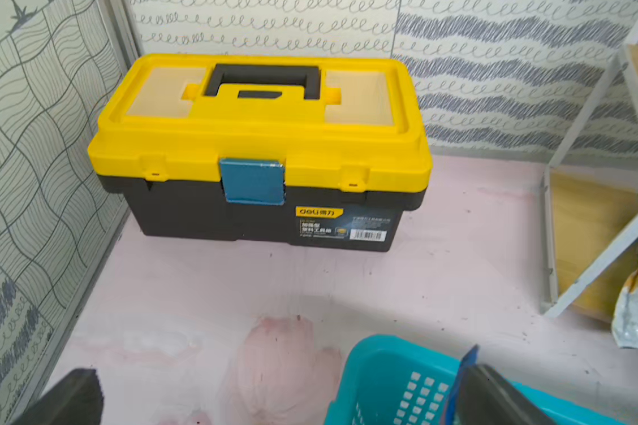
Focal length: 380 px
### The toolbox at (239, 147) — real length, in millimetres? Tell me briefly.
The physical length of the toolbox at (239, 147) comes to roughly 350 millimetres.

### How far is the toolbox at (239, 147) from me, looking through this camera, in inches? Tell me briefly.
The range from the camera to the toolbox at (239, 147) is 15.0 inches.

